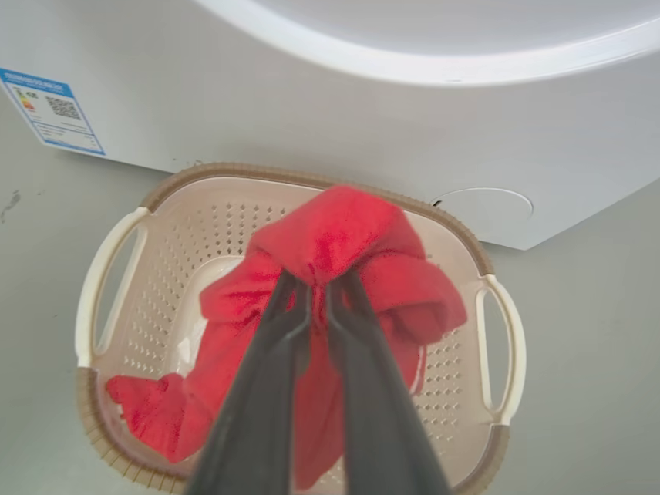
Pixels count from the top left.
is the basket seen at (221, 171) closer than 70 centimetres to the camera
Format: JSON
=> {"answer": true}
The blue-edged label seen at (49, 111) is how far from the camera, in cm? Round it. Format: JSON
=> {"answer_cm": 37}
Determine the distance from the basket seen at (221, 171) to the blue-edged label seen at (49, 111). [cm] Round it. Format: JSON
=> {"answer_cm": 21}
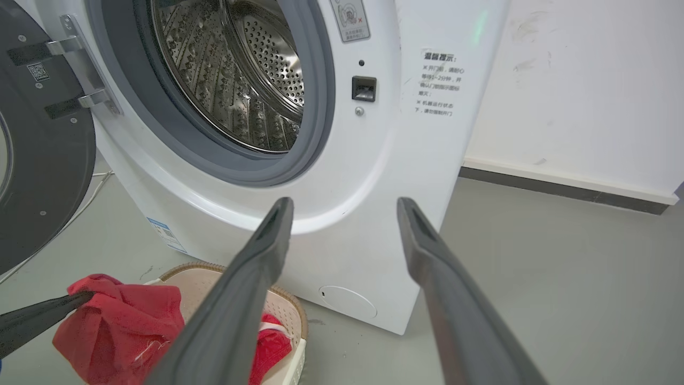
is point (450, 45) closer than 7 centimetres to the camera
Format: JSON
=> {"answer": false}
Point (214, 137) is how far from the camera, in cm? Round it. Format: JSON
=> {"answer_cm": 47}
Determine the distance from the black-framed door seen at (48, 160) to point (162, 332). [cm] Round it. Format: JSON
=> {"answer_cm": 32}
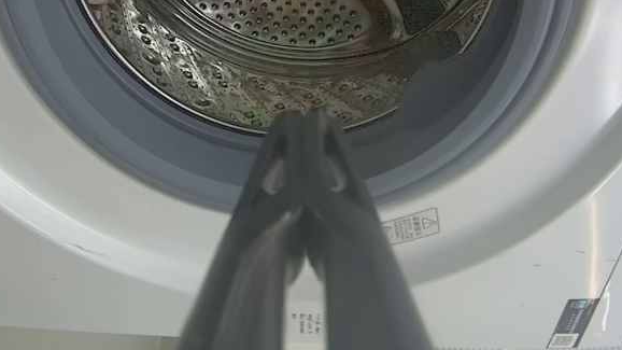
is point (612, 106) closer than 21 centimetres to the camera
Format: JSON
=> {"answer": false}
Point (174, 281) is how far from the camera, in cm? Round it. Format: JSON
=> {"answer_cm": 44}
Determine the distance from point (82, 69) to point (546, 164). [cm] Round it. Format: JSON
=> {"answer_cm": 33}
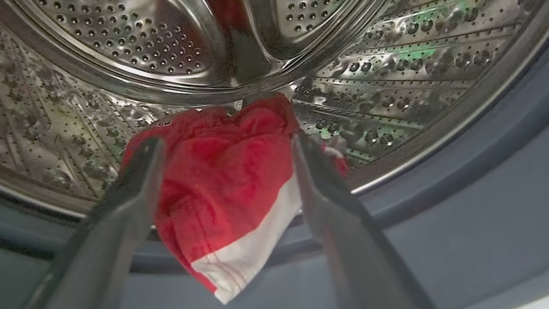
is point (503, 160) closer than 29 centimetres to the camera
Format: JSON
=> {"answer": true}
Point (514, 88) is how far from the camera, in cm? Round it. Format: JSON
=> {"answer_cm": 19}
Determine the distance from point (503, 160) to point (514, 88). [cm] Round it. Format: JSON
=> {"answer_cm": 4}
